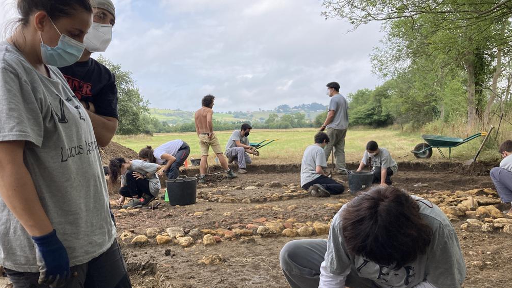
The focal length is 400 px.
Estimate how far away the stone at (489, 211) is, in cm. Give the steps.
Endpoints: (475, 210), (504, 214)
Real span ≈ 32.5 cm
Span in the image = √((504 - 475)² + (214 - 210)²) = 29 px
Distance = focal length × real span / span in the image = 400 × 32.5 / 29 = 448.3 cm
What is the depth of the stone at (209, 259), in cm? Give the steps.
Endpoints: (198, 261), (223, 259)
Real span ≈ 20.5 cm
Span in the image = √((223 - 198)² + (261 - 259)²) = 25 px
Distance = focal length × real span / span in the image = 400 × 20.5 / 25 = 328.0 cm
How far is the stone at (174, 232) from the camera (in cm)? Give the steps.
Endpoints: (165, 232), (185, 232)
Real span ≈ 20.0 cm
Span in the image = 185 - 165 = 20 px
Distance = focal length × real span / span in the image = 400 × 20.0 / 20 = 400.0 cm
